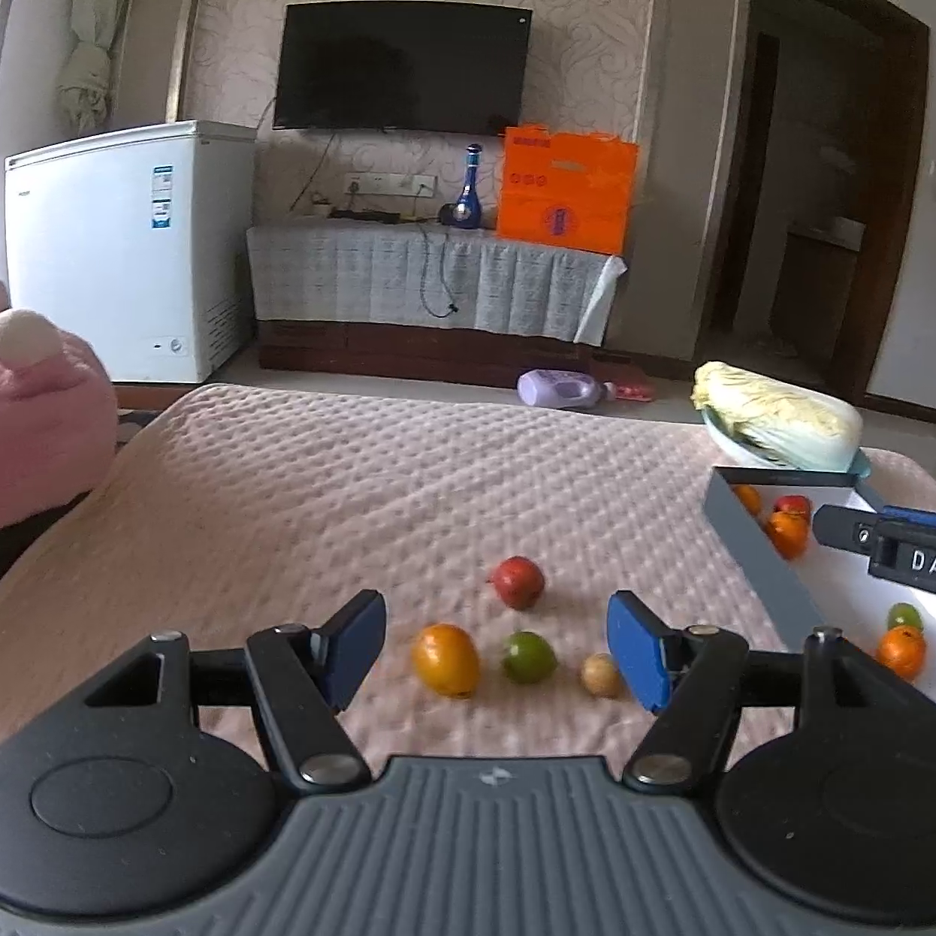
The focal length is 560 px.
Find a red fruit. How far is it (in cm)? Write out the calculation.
Position in the image: (517, 582)
Opposite edges: (499, 563), (538, 601)
Size in the image = √((538 - 499)² + (601 - 563)²) = 54 px
Physical size ≈ 3.3 cm
Depth = focal length × physical size / size in the image = 560 × 3.3 / 54 = 34.2 cm
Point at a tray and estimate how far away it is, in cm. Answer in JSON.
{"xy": [755, 547], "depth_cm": 37.3}
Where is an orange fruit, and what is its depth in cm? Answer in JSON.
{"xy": [444, 658], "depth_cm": 26.5}
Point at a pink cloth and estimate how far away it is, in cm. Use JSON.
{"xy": [348, 512], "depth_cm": 40.3}
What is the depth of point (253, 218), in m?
1.94
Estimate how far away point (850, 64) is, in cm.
242.3
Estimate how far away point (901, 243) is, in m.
2.00
